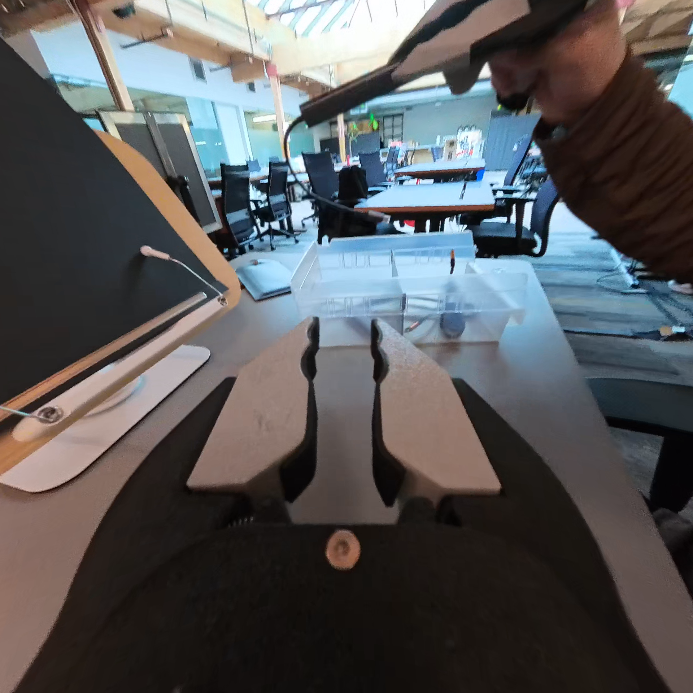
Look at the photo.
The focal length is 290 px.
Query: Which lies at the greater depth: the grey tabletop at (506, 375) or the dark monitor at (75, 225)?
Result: the grey tabletop
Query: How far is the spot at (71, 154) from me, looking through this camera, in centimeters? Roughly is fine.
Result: 29 centimeters
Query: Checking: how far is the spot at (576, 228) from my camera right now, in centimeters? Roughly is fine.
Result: 368 centimeters
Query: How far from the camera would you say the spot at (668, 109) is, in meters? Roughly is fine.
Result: 0.26 meters
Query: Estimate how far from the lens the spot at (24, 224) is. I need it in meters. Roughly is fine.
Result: 0.24 meters
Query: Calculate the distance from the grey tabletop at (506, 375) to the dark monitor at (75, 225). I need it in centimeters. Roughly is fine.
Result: 46 centimeters
